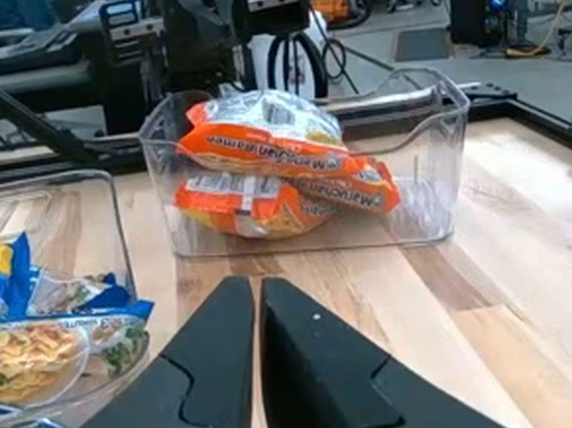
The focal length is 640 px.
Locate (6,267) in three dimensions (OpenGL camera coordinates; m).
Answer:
(-0.152, -0.030, -0.333)

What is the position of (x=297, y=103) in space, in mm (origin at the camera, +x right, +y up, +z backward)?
(8, 94, -549)

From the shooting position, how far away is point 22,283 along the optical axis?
13.21 inches

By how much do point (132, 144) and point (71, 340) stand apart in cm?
58.2

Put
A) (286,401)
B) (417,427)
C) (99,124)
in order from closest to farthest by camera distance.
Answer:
(417,427) → (286,401) → (99,124)

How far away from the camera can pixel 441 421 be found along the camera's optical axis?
0.06 meters

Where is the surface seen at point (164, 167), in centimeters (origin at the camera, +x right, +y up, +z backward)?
(-10.2, 3.8, -52.0)

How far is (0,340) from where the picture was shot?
0.793ft

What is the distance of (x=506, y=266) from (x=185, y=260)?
0.804 feet

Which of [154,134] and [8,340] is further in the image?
[154,134]

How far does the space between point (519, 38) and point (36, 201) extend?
538.0 centimetres

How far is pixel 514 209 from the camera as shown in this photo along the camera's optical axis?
0.57 m

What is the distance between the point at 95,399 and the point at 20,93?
97.6cm

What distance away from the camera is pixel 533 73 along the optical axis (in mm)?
4671

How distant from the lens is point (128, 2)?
0.55 metres

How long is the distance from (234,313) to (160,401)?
27mm

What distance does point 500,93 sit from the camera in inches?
32.74

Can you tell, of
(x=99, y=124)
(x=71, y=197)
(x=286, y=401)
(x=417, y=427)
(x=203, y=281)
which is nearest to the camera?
(x=417, y=427)

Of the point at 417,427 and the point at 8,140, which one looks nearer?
the point at 417,427

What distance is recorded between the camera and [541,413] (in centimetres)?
34.6

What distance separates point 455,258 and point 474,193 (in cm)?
12.7

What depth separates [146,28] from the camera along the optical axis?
1.837 feet
